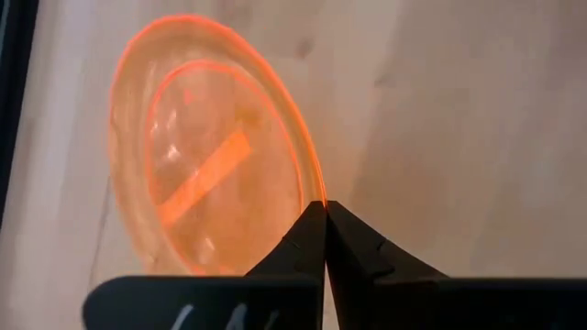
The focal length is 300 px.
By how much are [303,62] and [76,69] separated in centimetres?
17.1

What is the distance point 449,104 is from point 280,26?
0.333 ft

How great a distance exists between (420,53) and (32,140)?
0.274m

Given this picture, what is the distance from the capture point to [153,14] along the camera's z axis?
0.197 m

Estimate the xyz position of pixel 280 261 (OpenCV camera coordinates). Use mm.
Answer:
(-3, 20, 63)

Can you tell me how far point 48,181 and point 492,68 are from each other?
0.290 meters

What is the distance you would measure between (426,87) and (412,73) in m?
0.010

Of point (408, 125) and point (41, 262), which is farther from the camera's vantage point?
point (41, 262)

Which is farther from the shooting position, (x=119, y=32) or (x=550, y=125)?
(x=119, y=32)

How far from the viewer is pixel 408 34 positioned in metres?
0.149

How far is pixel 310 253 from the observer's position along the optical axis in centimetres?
6.7

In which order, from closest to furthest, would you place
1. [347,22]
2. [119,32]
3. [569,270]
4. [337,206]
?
[337,206] < [569,270] < [347,22] < [119,32]

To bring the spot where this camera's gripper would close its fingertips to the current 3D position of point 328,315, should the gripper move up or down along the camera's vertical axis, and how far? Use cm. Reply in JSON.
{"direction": "down", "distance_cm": 5.7}

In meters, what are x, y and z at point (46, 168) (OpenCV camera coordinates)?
(-0.184, 0.000, 0.216)

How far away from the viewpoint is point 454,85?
0.466ft

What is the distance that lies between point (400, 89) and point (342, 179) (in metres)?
0.054

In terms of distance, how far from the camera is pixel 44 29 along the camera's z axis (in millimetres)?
225

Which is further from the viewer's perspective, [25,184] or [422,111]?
[25,184]

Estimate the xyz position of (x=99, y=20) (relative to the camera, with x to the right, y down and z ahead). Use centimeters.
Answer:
(-14.1, -10.6, 21.0)

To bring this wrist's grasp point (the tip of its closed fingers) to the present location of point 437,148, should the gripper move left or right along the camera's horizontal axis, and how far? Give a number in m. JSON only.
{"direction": "right", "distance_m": 0.058}

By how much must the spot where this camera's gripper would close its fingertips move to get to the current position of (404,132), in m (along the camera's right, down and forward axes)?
(0.044, -0.037, 0.038)

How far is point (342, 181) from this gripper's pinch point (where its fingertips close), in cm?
4.9

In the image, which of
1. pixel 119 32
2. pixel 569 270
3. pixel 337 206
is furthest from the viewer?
pixel 119 32

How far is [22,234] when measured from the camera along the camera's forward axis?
218 mm

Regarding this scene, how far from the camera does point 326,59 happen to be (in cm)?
16.1

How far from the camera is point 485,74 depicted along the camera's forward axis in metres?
0.138

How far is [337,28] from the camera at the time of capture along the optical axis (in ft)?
0.526
